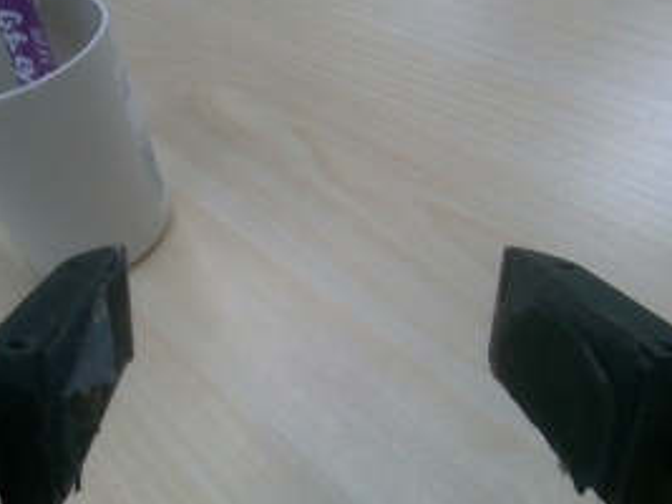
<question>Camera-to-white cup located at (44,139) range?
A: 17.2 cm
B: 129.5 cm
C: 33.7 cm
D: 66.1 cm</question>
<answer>A</answer>
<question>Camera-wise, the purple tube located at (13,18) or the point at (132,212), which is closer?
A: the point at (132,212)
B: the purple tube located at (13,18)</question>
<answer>B</answer>
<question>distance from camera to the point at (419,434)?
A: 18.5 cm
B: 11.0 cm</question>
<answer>A</answer>
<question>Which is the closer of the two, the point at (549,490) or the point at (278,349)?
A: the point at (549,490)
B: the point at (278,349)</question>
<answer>A</answer>
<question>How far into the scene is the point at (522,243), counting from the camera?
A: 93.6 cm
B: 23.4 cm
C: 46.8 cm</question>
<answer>B</answer>
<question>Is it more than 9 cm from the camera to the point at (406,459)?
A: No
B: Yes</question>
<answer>B</answer>
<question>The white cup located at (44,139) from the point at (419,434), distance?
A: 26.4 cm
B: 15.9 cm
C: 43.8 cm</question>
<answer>B</answer>
